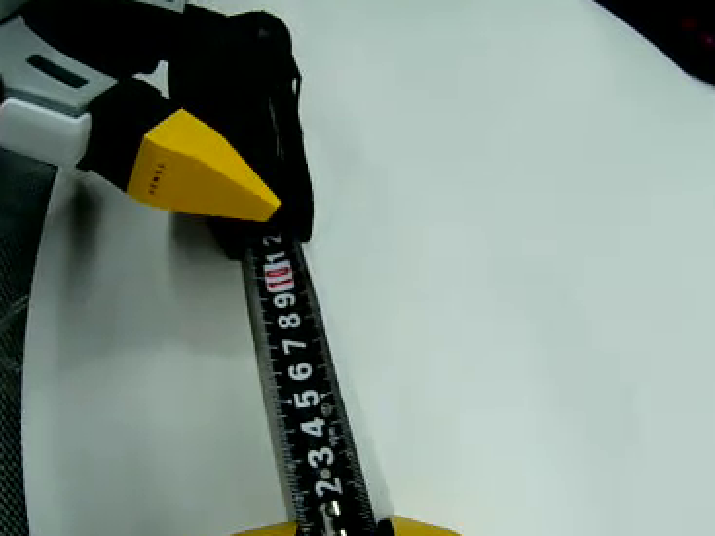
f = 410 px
Depth-wise, the surface at (573, 223) or the blade at (301, 375): which comes first?
The blade at (301, 375) is the nearer one.
Depth reading at the surface at (230, 209)?
Approximately 13.4 cm.
Camera-to-surface at (602, 273) range?
It's 15.8 cm away.
Which is nearer to the camera, would you say: the surface at (314, 125) or the surface at (150, 501)?
It's the surface at (150, 501).
Next: the surface at (242, 295) or the surface at (589, 400), which is closer to the camera?
The surface at (589, 400), it seems.
Give me the direct distance from the blade at (301, 375) to the surface at (242, 295).
I get 5.0 cm.
